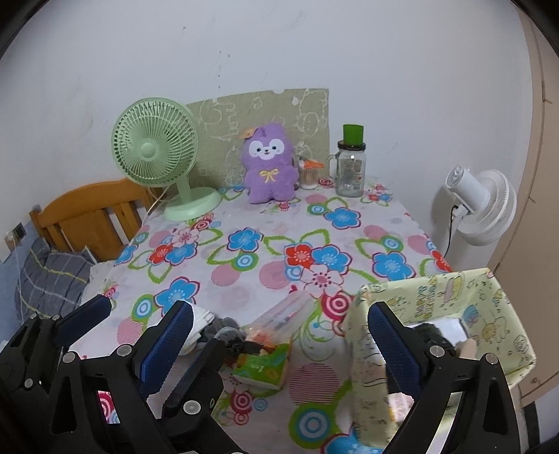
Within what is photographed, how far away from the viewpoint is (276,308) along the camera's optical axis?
27.5 cm

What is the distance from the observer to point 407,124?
0.572 metres

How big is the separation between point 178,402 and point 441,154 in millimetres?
897

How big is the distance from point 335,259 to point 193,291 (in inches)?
9.70

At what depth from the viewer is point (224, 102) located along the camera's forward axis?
548 millimetres

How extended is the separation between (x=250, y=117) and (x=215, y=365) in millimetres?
620

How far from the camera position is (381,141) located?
2.000 ft

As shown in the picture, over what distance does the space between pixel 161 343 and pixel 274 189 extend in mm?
497

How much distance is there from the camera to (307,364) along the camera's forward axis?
0.228 meters

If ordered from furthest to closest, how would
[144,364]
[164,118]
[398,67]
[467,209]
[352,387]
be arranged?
[467,209]
[398,67]
[164,118]
[352,387]
[144,364]

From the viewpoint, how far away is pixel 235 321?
0.270m

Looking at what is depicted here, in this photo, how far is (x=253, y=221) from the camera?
50.1 centimetres

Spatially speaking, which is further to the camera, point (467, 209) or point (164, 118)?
point (467, 209)

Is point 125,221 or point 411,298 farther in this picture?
point 125,221

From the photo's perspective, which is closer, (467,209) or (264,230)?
(264,230)

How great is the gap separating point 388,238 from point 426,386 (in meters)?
0.402

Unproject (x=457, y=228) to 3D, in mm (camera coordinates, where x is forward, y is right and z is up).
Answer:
(597, 623, 6)

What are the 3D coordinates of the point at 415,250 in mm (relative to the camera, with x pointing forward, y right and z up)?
(371, 262, -42)

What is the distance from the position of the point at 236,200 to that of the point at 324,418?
0.537 metres

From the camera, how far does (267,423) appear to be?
0.168 metres

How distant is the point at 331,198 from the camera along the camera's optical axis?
0.560 m

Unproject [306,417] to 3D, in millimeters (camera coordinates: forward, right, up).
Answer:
(171, 29, -201)

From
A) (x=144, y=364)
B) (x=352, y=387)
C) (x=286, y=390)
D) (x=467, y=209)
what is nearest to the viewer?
(x=144, y=364)
